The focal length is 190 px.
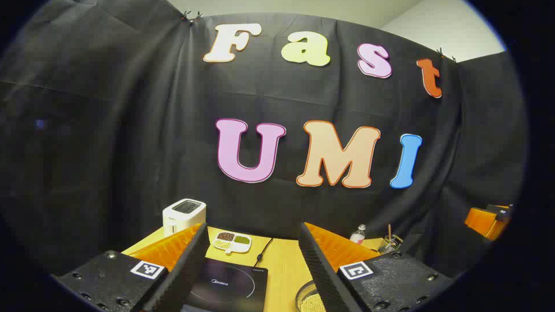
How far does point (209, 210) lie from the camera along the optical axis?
2.475ft

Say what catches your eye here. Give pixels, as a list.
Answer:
- counter [283, 283]
- induction cooktop [226, 295]

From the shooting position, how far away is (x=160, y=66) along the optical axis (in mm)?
672

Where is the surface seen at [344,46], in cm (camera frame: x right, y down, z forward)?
(34.7, -59.1, 70.6)

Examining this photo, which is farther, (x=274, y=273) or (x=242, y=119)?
(x=242, y=119)

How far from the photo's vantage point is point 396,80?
72.2cm

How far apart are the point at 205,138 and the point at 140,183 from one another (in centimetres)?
42.3

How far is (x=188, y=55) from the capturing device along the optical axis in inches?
28.10

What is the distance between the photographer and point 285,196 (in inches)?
29.66

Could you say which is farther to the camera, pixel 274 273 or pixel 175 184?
pixel 175 184

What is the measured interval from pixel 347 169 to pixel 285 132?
322mm

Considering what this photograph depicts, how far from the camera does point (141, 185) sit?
2.313 feet

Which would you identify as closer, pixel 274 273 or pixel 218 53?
pixel 274 273

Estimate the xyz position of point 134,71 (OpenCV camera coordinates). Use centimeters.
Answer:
(-60.9, -40.7, 52.9)

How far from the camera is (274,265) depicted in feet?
1.875

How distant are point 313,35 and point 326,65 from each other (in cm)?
20.2

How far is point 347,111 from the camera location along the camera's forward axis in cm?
72.7

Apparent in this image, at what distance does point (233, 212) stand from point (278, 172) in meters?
0.283
